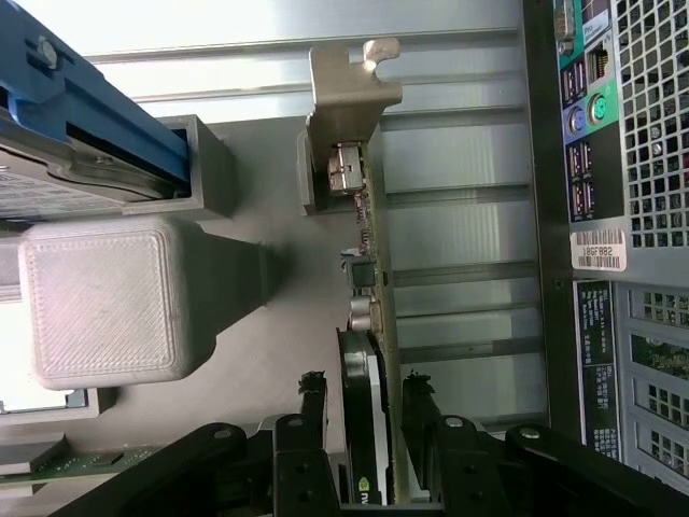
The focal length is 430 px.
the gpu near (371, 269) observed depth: 5 in.
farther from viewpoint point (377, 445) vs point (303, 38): Point (303, 38).
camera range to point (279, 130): 8 in.
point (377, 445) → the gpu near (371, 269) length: 2 in.
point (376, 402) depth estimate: 5 in.
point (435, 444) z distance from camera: 4 in.
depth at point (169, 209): 7 in.
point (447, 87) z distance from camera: 8 in.
